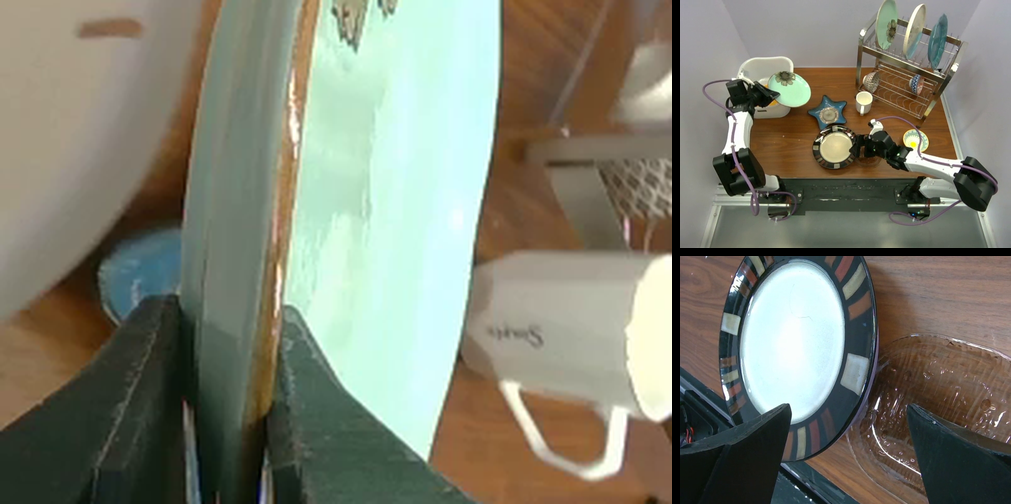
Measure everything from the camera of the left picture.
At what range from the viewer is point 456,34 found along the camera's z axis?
23.0cm

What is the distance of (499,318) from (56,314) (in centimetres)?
25.6

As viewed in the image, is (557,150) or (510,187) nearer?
(557,150)

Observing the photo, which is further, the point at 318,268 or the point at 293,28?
the point at 318,268

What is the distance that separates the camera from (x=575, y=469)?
518 millimetres

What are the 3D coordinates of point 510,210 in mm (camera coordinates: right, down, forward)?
(107, -27, 615)

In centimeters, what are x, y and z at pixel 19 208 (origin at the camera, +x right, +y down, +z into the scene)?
(-6.5, -0.9, 19.8)

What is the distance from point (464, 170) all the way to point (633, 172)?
1.122 ft

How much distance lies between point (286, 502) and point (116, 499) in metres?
0.01

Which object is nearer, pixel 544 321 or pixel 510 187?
pixel 544 321

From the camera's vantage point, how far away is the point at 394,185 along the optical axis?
0.22 meters

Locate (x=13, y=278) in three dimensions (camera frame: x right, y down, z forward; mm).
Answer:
(-64, 5, 193)

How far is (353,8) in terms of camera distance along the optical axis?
0.19 m

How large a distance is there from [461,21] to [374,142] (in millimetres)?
42

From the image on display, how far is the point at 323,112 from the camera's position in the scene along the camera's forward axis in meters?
0.19

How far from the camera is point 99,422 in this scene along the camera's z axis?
0.10m

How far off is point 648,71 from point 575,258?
0.12 metres

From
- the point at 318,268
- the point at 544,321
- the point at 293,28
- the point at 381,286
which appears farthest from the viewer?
the point at 544,321

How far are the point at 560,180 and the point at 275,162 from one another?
0.46 m

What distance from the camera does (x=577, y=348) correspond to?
50.6 centimetres

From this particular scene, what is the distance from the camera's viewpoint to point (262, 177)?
0.12 meters

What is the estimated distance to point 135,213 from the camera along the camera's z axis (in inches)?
14.59

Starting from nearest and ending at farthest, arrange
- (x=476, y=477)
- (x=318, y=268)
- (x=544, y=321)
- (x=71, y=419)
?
(x=71, y=419) → (x=318, y=268) → (x=544, y=321) → (x=476, y=477)
